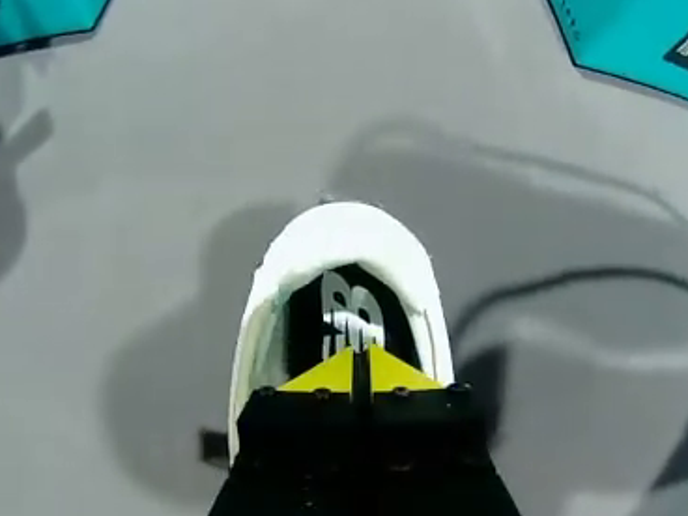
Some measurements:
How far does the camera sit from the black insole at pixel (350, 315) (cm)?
about 12.7 centimeters
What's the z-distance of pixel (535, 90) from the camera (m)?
about 0.258 meters
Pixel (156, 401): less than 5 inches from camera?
no
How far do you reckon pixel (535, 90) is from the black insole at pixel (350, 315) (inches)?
about 9.5 inches
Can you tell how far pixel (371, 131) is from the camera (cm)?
about 23.8 centimeters
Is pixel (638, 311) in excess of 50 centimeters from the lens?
no
